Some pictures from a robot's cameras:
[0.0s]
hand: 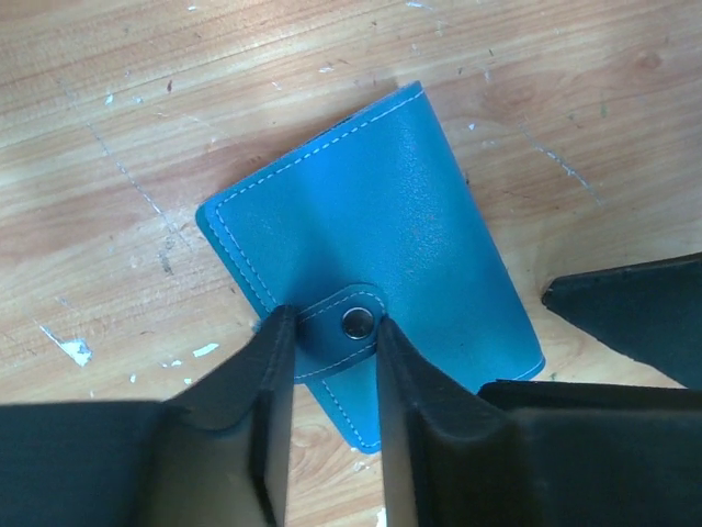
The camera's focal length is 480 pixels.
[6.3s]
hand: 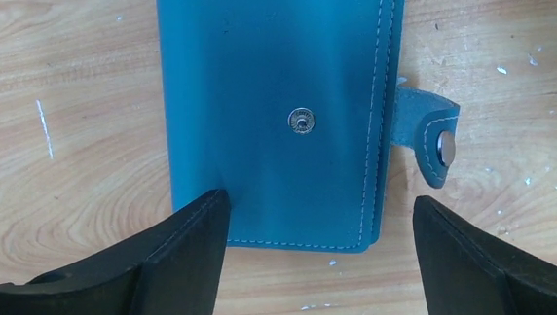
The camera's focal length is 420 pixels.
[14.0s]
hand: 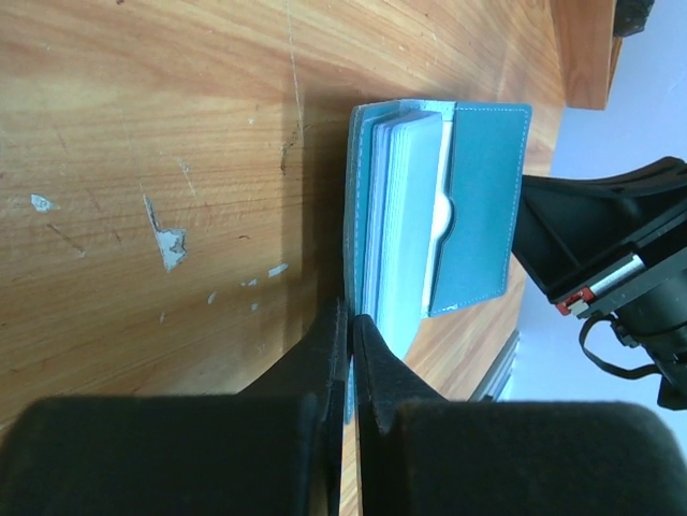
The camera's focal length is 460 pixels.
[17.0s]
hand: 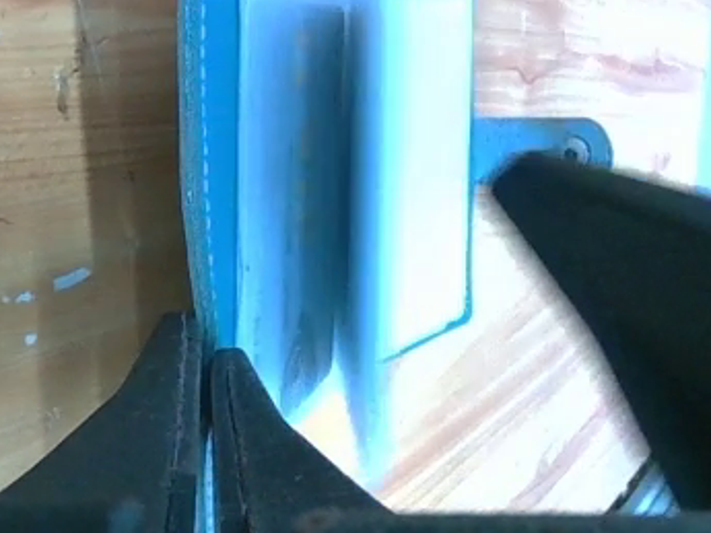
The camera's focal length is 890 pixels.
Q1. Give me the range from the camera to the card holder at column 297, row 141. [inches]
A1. 6.1 in

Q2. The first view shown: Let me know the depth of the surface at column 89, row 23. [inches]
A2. 5.1 in

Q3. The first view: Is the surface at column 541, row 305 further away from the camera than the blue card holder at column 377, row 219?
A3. yes

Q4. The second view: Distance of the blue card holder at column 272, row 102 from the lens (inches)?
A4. 5.4 in

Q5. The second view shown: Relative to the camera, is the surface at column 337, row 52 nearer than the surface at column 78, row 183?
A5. yes

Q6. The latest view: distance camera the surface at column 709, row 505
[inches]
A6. 5.4 in

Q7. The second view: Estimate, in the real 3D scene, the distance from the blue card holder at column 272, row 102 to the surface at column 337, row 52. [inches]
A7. 1.0 in

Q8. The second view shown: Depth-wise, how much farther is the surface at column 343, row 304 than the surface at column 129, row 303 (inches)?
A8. 4.2 in

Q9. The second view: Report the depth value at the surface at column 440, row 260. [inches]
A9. 4.0 in

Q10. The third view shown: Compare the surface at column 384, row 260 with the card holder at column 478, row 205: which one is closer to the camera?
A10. the surface at column 384, row 260

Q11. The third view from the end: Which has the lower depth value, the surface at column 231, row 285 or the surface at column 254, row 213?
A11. the surface at column 254, row 213

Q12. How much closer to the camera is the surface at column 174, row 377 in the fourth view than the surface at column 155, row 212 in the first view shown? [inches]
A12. 1.0 in

